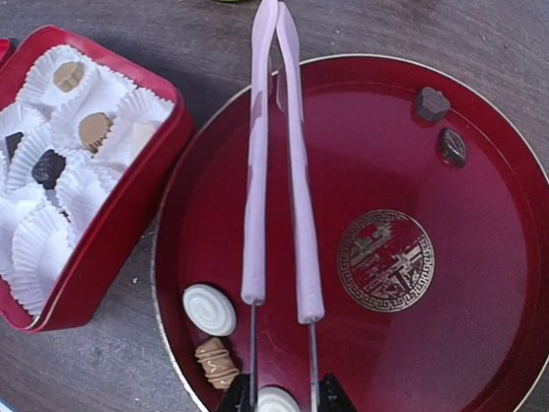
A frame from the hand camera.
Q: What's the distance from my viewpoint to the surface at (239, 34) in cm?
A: 26.8 centimetres.
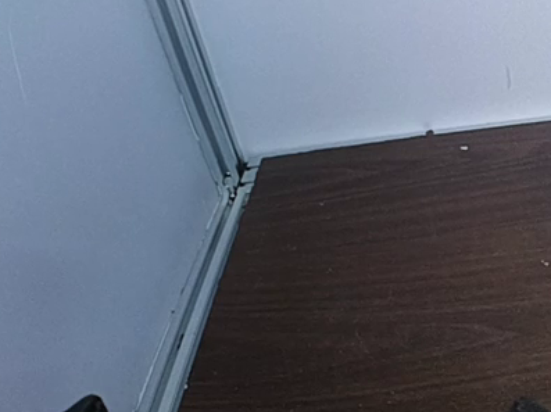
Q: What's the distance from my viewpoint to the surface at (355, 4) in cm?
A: 40.0 centimetres.
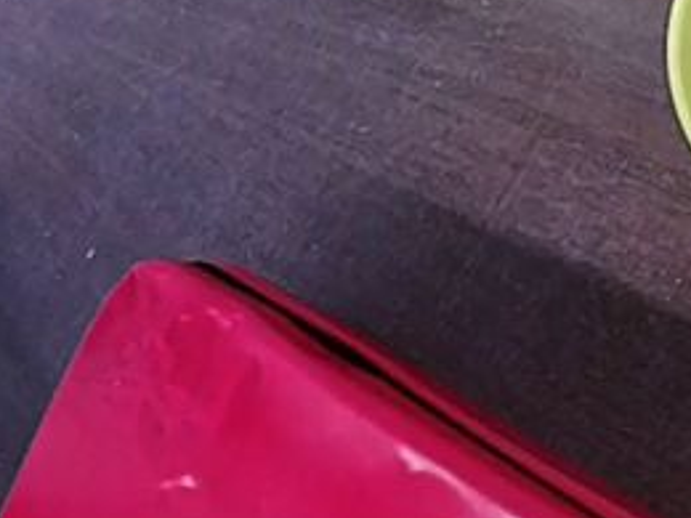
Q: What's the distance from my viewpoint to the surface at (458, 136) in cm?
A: 28.4 centimetres.
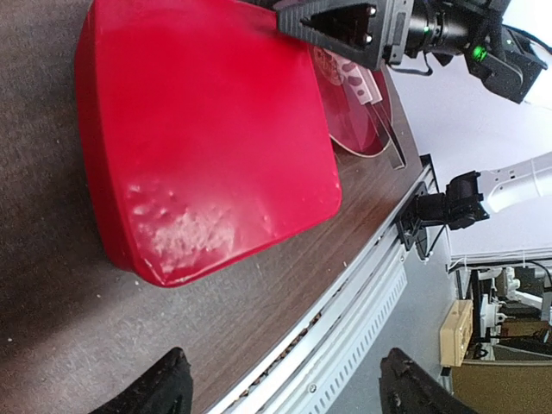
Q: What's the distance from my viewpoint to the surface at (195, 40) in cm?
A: 14.9 centimetres.
